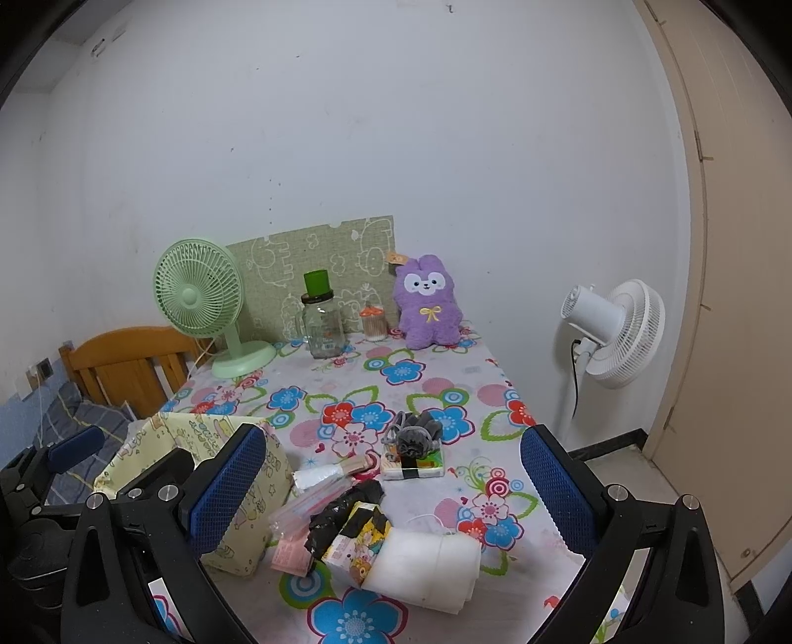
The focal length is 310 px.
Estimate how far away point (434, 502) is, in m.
0.291
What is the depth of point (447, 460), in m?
0.346
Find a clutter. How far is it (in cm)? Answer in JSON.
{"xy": [353, 551], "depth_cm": 20.0}
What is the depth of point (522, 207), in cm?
67.5
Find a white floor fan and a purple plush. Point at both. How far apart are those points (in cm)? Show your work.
White floor fan: at (622, 325), depth ≈ 57.5 cm
Purple plush: at (430, 318), depth ≈ 62.9 cm
Gap across the image ≈ 46.9 cm
Depth gap = 62.9 - 57.5 = 5.4 cm
Distance = √(gap across the image² + depth gap²) = √(46.9² + 5.4²) = 47.2 cm
